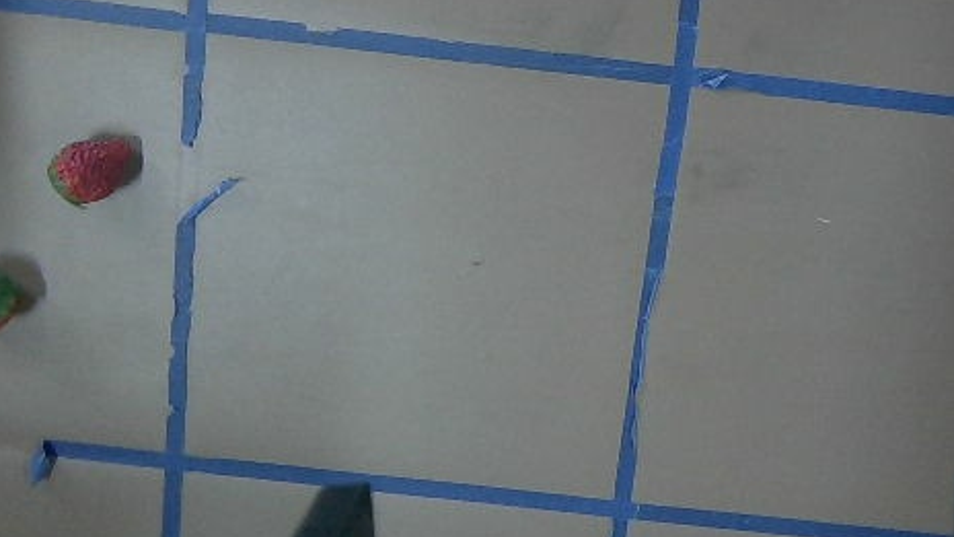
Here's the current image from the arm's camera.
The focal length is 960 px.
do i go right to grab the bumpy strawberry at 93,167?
no

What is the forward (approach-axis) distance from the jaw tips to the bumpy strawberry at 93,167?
Around 30.6 centimeters to go.

